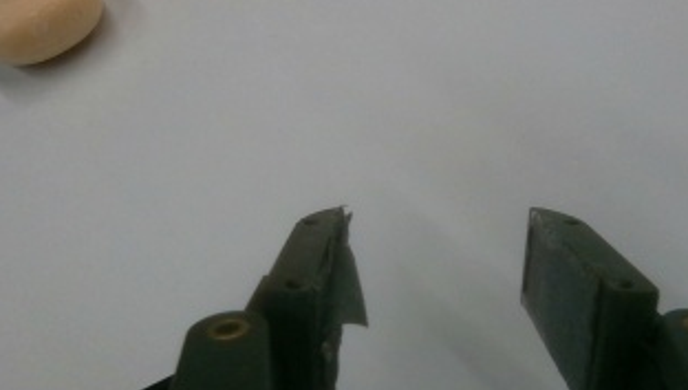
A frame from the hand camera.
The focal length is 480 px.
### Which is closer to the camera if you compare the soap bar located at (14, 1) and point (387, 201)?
point (387, 201)

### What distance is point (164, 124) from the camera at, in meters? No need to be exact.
approx. 0.19 meters

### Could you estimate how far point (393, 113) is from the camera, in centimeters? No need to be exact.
approx. 18 centimeters

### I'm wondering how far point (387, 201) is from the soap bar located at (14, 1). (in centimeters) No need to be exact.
approx. 16 centimeters

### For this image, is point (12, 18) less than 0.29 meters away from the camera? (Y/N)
Y

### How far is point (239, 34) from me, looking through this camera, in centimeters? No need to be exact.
approx. 21 centimeters

